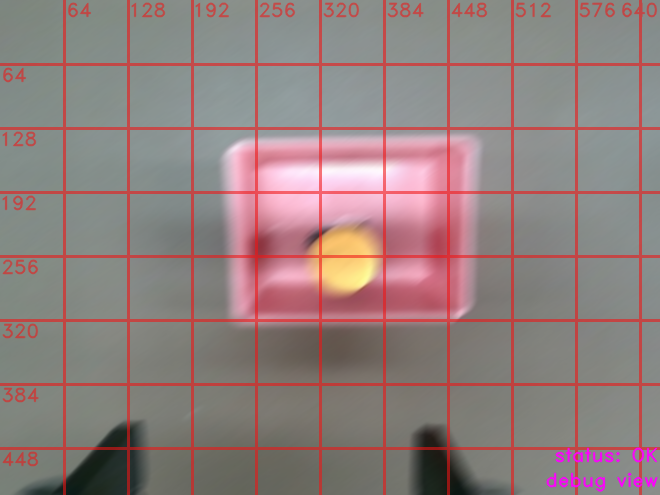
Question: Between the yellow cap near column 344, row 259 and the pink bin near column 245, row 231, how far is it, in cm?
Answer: 7.0 centimetres

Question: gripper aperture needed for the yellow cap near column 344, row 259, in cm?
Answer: 4.0 centimetres

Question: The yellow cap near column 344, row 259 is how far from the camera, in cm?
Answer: 27.5 centimetres

